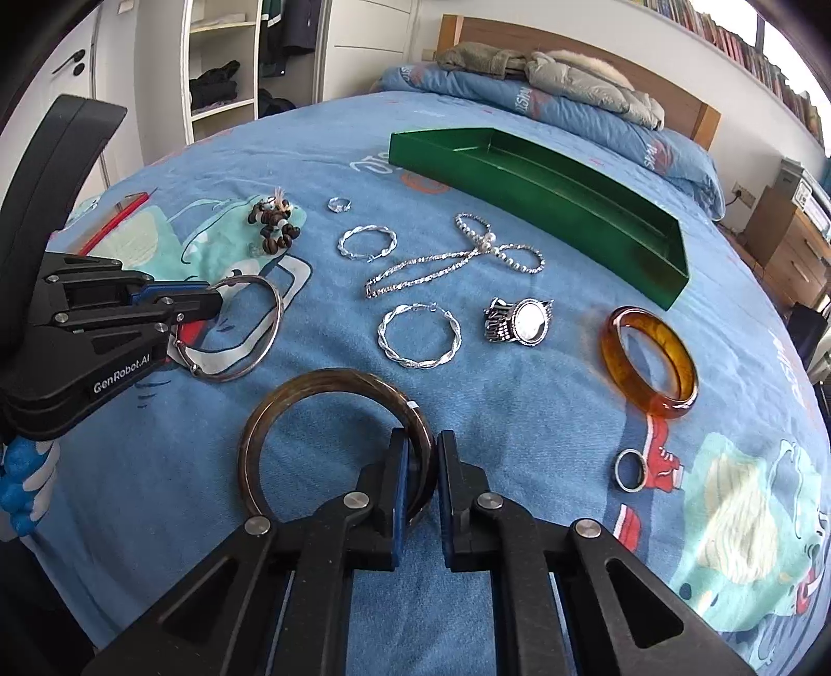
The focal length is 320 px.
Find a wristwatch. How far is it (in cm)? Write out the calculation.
Position in the image: (523, 322)
Edge pixels: (515, 341), (519, 301)
Span in pixels = sqrt((519 - 515)^2 + (341 - 301)^2) = 40 px
True span: about 2.1 cm
Distance = focal length * true span / span in pixels = 320 * 2.1 / 40 = 16.8 cm
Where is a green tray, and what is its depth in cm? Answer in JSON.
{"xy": [595, 215], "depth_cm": 19.9}
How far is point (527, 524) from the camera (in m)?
0.064
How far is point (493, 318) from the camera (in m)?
0.162
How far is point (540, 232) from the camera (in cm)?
23.3
